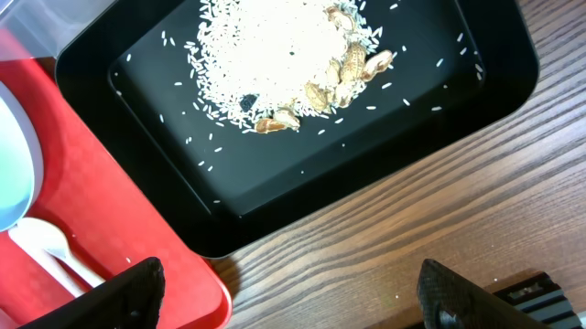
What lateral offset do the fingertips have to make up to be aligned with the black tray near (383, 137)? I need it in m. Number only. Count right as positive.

0.071

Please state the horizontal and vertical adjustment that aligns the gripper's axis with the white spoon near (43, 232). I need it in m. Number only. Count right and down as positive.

(-0.244, 0.111)

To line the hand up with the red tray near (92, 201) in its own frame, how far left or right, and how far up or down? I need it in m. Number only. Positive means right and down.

(-0.189, 0.079)

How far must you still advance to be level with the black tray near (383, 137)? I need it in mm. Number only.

147

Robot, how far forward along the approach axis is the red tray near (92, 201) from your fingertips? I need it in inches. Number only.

6.6

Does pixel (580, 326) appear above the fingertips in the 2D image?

no

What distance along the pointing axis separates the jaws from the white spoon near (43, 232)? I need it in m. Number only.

0.162

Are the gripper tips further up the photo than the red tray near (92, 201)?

no

